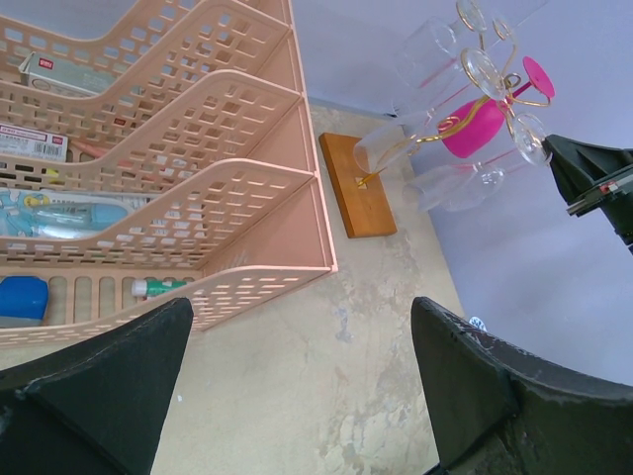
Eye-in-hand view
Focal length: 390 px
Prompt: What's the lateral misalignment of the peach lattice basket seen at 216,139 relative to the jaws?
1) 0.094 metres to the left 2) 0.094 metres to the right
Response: 1

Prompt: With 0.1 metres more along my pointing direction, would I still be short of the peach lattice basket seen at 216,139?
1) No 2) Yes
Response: 2

